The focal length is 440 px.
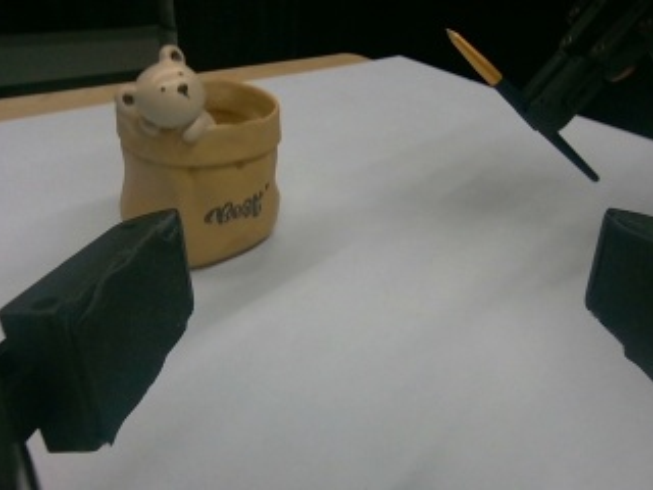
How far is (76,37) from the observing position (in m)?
1.543

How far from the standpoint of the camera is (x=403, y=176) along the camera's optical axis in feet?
1.183

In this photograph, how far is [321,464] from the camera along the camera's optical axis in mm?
162

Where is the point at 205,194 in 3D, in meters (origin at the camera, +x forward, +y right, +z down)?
(0.217, -0.058, -0.024)

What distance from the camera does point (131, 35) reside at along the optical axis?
1.645 metres

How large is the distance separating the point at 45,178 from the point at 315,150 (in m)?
0.195

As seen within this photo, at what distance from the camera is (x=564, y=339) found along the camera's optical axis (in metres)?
0.225

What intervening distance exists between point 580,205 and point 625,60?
0.521ft

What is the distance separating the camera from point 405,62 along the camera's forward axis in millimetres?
670

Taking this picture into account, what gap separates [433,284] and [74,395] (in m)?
0.210

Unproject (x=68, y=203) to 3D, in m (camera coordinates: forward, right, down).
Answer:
(0.280, -0.156, -0.026)

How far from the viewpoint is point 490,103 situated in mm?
549

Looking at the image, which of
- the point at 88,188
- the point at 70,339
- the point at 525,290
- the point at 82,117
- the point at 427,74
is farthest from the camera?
the point at 427,74

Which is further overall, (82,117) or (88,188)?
(82,117)

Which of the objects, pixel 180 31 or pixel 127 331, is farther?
pixel 180 31

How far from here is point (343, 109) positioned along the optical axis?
0.470 meters

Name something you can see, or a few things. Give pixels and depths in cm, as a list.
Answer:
- bear-topped pot [203, 168]: 21.0 cm

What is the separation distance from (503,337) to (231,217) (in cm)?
15.3
